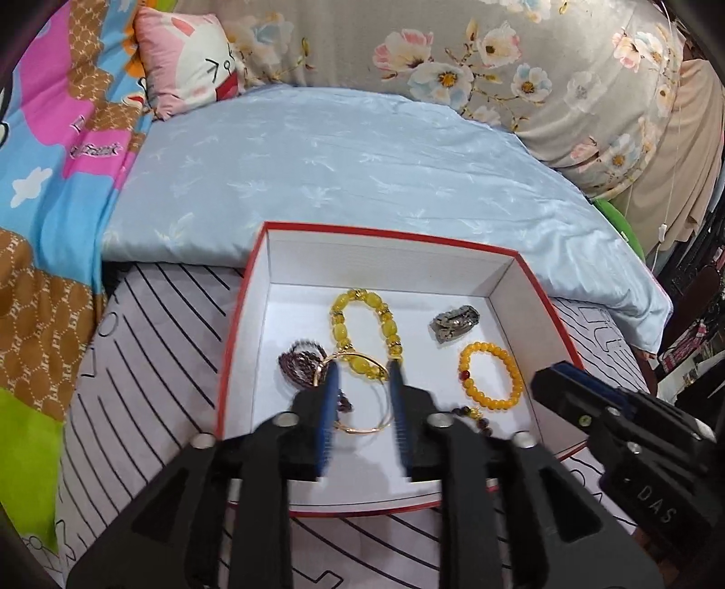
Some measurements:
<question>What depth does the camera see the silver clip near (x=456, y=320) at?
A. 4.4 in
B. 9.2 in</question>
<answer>B. 9.2 in</answer>
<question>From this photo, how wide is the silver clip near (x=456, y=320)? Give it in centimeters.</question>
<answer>2.5 cm</answer>
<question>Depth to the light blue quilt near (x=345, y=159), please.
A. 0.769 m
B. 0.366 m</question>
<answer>B. 0.366 m</answer>
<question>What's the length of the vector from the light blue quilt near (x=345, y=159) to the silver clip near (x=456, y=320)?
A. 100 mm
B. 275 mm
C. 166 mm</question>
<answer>B. 275 mm</answer>
